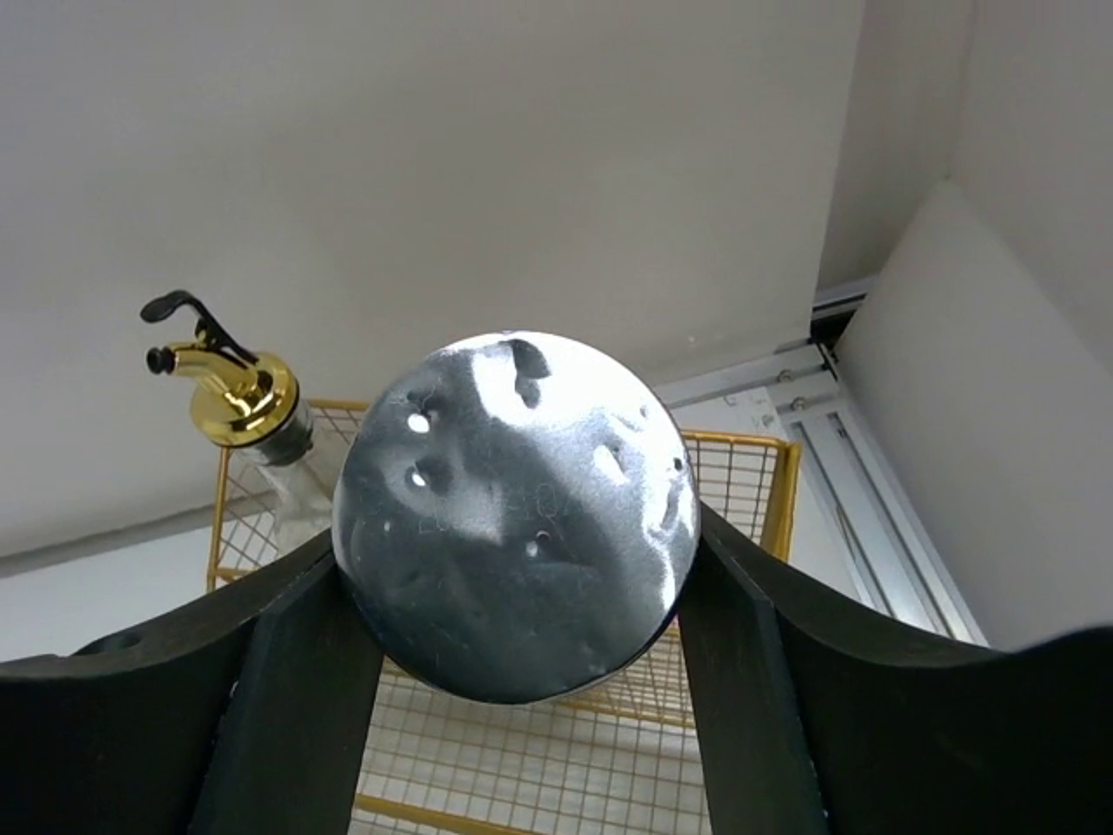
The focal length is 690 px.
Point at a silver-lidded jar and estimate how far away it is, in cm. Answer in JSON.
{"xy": [515, 512], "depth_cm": 10.2}
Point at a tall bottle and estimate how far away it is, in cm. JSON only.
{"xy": [249, 409], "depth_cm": 22.6}
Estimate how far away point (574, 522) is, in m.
0.101
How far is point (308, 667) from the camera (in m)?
0.096
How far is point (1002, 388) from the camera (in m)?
0.415
